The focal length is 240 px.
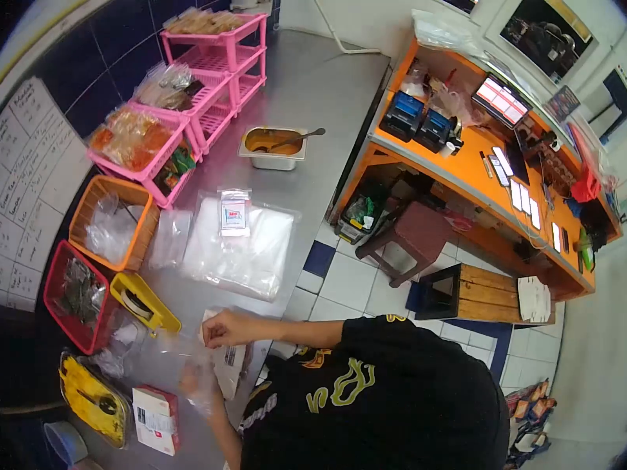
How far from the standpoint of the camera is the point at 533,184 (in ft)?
2.828

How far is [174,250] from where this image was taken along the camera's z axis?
0.553 m

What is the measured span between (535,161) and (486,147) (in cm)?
51.5

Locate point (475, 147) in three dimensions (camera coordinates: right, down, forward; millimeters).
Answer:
(730, -397, 864)

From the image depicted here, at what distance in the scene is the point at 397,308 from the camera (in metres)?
1.429

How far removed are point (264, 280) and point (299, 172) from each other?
33.8 centimetres

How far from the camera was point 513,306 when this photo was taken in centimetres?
101.8

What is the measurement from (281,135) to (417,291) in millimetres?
1262

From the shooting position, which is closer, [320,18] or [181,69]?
[181,69]

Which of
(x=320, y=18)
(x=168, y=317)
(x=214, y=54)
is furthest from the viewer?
(x=320, y=18)

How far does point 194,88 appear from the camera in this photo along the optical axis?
57.7cm

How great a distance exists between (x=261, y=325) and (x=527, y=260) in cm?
188.9

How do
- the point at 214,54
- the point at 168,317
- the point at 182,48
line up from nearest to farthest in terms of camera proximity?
1. the point at 168,317
2. the point at 214,54
3. the point at 182,48

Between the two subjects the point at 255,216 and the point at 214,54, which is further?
the point at 214,54

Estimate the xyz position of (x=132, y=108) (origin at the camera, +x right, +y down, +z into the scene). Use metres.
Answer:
(-0.532, -0.363, 0.482)

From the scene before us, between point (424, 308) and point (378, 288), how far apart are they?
335 mm

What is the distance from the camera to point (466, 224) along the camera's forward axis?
1.250 metres

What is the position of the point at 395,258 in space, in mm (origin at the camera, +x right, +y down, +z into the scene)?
(534, 155, 1512)

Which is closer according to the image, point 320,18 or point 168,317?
point 168,317

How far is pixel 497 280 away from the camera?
42.16 inches

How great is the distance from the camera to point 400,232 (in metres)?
1.092

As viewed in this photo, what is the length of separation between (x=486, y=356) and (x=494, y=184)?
1402 millimetres

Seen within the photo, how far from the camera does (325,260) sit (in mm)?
1465
